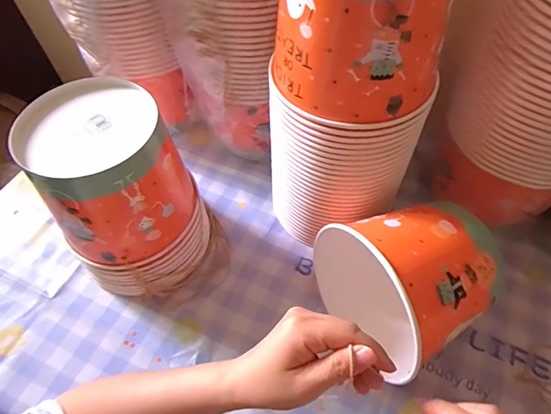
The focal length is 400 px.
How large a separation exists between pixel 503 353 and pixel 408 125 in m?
0.287

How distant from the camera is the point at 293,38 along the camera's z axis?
0.324m

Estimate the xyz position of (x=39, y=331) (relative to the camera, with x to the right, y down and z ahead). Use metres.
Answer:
(-0.278, 0.146, 0.473)

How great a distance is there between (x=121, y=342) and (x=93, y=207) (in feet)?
0.621

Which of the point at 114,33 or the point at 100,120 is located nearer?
the point at 100,120

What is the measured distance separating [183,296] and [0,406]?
21.6cm

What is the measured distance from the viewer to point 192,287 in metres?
0.500

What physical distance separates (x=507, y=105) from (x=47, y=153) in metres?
0.436

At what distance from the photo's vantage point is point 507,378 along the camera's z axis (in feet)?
1.446

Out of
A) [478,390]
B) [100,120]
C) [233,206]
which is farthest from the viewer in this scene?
[233,206]

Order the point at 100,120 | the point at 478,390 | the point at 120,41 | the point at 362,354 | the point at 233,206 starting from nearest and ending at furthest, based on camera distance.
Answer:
the point at 362,354
the point at 100,120
the point at 478,390
the point at 120,41
the point at 233,206

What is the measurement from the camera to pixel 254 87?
48.5 centimetres

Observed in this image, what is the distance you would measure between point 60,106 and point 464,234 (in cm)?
41.4

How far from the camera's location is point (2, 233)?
0.546 meters

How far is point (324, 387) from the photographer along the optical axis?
0.893 ft

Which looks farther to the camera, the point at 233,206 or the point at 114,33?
the point at 233,206

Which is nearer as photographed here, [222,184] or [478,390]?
[478,390]

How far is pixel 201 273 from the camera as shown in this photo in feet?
1.682

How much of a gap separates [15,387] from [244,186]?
1.192 feet

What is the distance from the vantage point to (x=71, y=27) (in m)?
0.493

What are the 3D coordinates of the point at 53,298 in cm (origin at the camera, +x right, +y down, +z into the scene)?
(-27.5, 11.3, 49.6)

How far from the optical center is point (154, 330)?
0.473 metres

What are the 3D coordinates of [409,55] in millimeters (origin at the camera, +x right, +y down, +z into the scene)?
(105, -118, 307)
